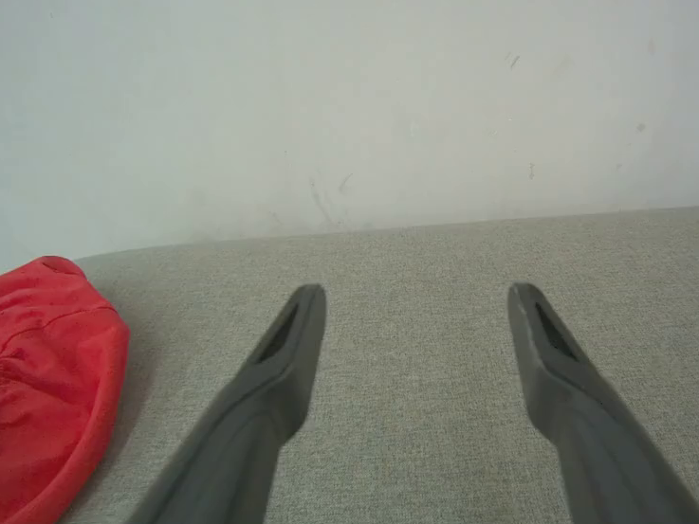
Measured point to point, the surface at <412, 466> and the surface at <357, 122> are 15.7 inches apart.
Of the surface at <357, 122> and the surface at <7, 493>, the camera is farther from the surface at <357, 122>.
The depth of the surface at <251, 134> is 21.9 inches.
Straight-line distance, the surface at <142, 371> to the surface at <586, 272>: 12.2 inches.
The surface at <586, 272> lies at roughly 12.3 inches from the camera.
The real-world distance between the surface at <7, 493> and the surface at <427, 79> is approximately 18.2 inches.
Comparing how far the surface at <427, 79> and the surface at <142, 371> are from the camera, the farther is the surface at <427, 79>.
